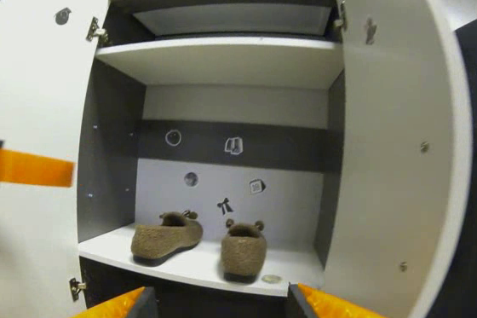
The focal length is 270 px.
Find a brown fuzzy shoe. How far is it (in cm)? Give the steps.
Location: (244, 241)
Opposite edges: (221, 248), (266, 248)
Apparent size = 266 - 221 = 45 px
True size ≈ 7.1 cm
Depth = focal length × true size / apparent size = 270 × 7.1 / 45 = 42.6 cm
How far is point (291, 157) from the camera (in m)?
0.657
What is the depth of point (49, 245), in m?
0.401
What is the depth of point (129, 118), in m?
0.665
